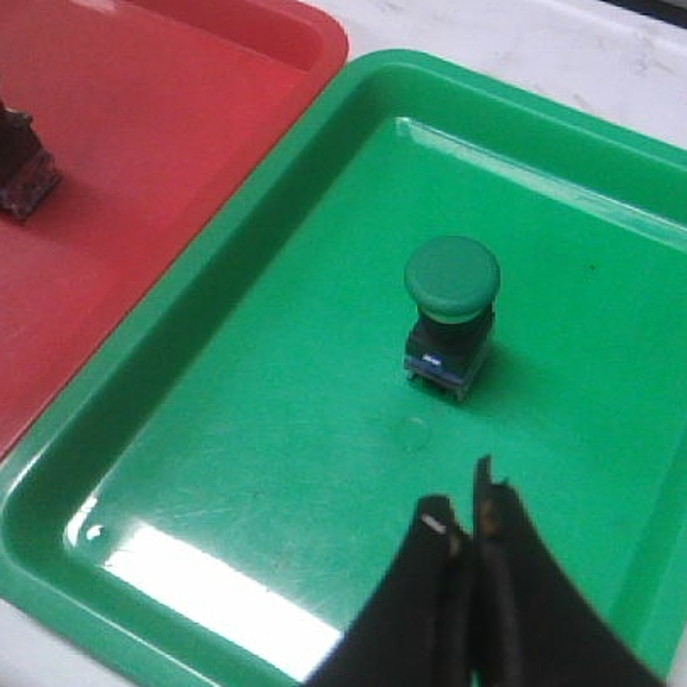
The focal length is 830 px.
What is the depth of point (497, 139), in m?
0.453
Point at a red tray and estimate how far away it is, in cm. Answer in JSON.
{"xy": [160, 70], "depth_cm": 48.2}
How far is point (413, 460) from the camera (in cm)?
36.4
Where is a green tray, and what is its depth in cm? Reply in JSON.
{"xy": [201, 511], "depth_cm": 34.8}
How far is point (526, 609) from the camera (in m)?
0.081
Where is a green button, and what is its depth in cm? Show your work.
Pixel: (453, 273)
Endpoints: (420, 310), (484, 246)
Size in pixels = √((484 - 420)² + (310 - 246)²) = 91 px
True size ≈ 3.8 cm
Distance = focal length × true size / size in pixels = 830 × 3.8 / 91 = 34.7 cm
